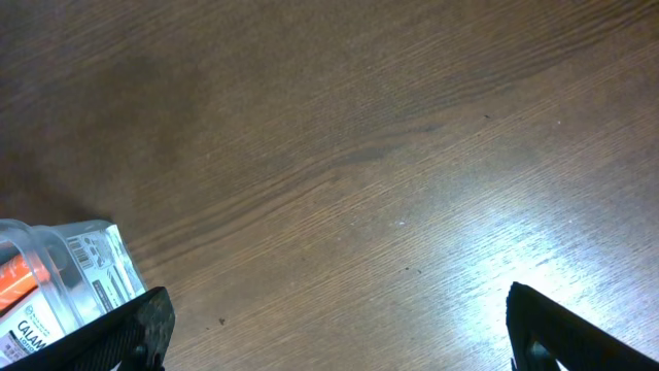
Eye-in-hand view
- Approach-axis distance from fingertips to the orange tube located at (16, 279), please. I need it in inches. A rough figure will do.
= 5
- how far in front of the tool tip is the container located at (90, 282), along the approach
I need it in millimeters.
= 95
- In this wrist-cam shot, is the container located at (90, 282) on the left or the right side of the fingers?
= left
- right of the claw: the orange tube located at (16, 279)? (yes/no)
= No.
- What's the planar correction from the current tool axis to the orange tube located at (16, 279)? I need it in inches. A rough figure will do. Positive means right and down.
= [-9, 4]
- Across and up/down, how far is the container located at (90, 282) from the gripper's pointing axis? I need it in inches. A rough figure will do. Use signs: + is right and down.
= [-6, 3]
